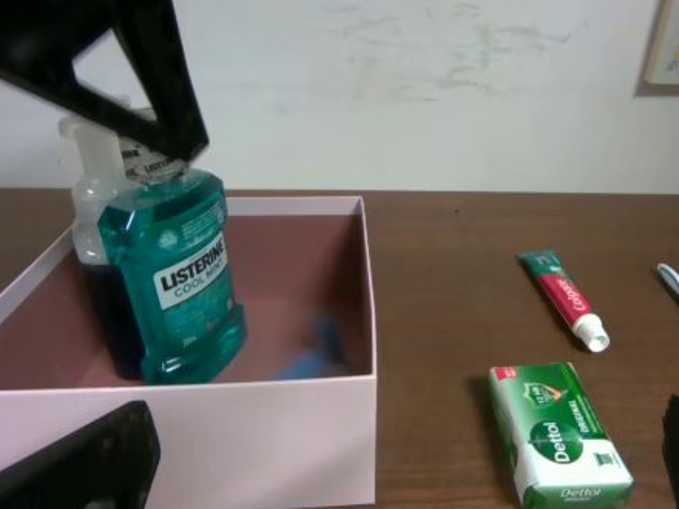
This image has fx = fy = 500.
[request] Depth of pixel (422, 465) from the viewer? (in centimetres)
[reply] 28.3 centimetres
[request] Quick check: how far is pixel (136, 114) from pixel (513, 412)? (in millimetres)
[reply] 242 millimetres
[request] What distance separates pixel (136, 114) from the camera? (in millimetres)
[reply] 207 millimetres
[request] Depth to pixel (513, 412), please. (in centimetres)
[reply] 27.8 centimetres
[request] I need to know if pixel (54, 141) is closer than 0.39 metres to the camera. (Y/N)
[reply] N
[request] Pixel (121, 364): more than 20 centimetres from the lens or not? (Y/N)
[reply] Y
